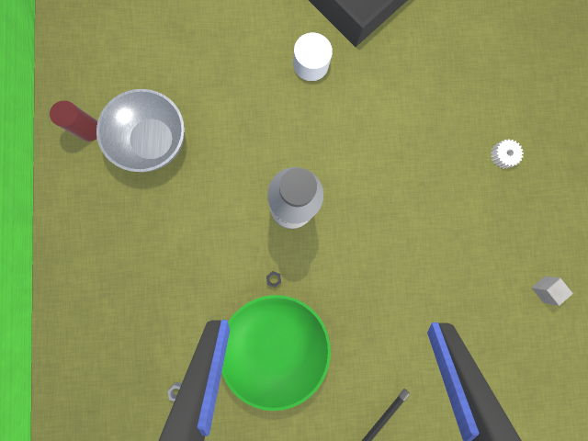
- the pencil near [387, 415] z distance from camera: 348 millimeters.
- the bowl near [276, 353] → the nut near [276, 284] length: 78 millimeters.
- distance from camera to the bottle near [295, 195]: 245 millimeters.
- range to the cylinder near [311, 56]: 363 millimeters.
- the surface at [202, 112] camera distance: 378 millimeters.
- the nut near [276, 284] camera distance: 355 millimeters.
